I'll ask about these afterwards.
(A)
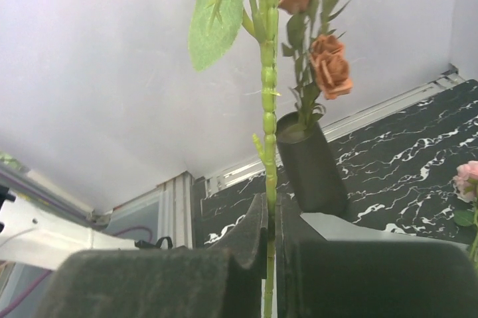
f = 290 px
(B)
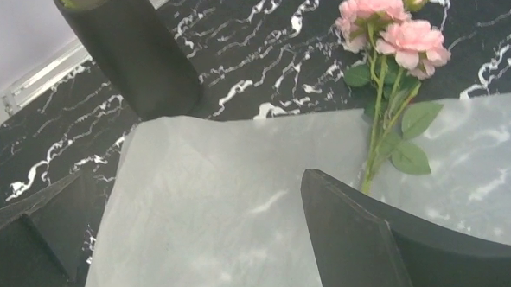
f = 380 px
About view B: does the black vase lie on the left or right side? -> Left.
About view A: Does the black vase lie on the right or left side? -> Right.
